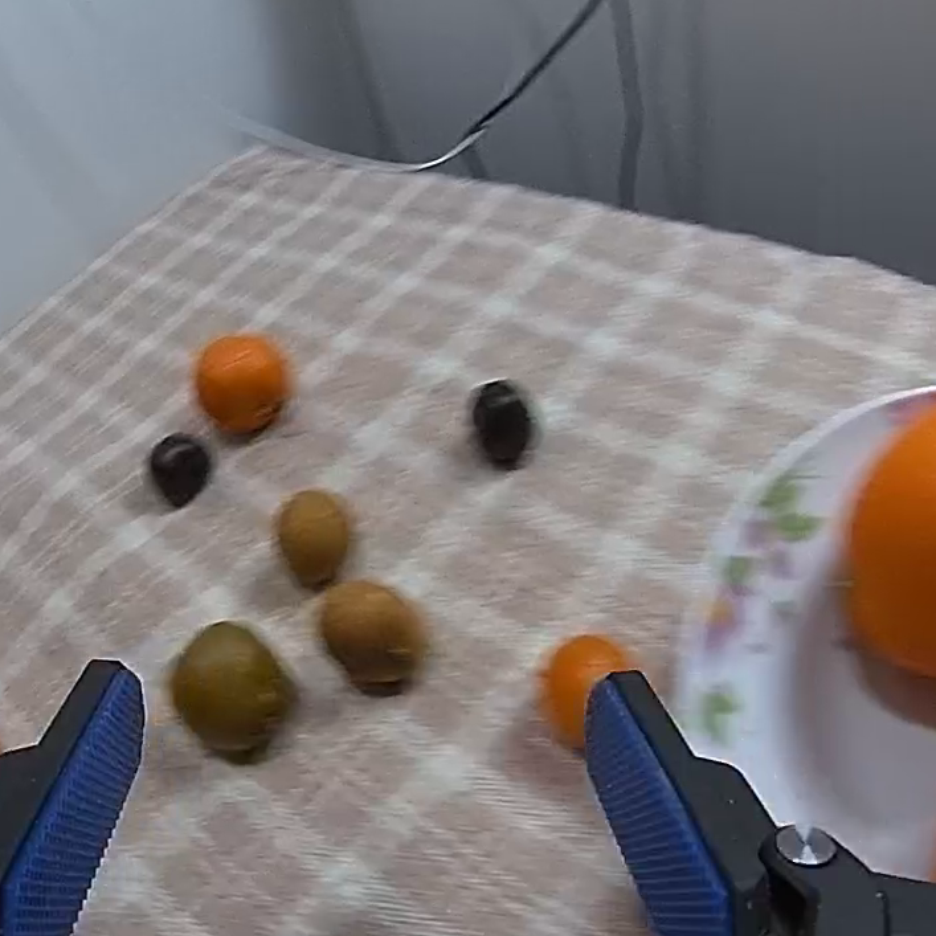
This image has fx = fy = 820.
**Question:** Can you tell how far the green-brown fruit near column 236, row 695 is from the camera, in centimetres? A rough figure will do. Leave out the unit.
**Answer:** 20

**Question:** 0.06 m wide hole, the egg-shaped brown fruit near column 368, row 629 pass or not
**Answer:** yes

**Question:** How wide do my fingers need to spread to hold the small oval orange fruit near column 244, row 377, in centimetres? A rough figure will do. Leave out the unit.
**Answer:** 4

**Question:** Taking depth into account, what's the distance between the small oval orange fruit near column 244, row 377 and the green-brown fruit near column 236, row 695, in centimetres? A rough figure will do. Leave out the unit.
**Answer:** 13

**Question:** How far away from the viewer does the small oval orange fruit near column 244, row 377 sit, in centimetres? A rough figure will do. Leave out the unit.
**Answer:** 29

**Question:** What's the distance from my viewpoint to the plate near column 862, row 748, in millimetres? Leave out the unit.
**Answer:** 158

